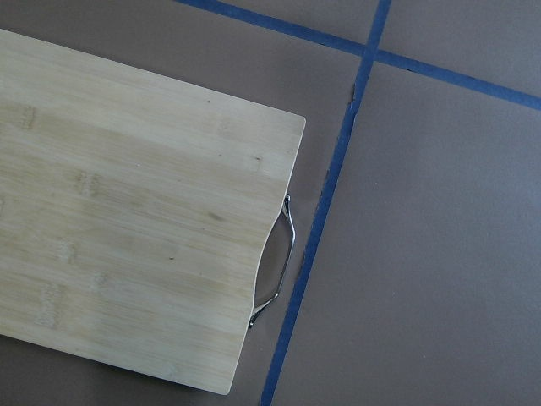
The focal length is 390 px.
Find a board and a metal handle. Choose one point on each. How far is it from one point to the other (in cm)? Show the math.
Board: pixel (145, 179), depth ≈ 32.0 cm
Metal handle: pixel (259, 308), depth ≈ 33.4 cm
Gap in the image plane ≈ 14.3 cm
Depth gap = 33.4 − 32.0 = 1.4 cm
Straight-line distance = √(gap in the image plane² + depth gap²) = √(14.3² + 1.4²) = 14.4 cm
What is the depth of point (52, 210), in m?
0.32
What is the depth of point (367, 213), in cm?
33.7
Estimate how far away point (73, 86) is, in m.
0.32
